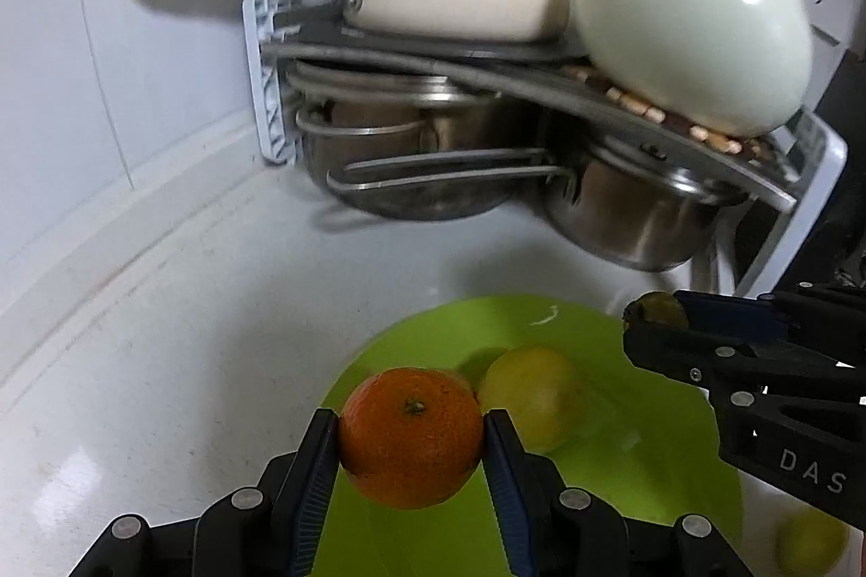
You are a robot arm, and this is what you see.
Q: Planning a pinch grasp on the large orange: how wide is it, in mm?
A: I'd put it at 36 mm.
Q: The yellow-green fruit at pixel (x=535, y=384) is how far from the camera, in mm?
A: Maybe 164 mm.
Q: What's the z-distance of the large orange from the camera, in mm?
A: About 99 mm.
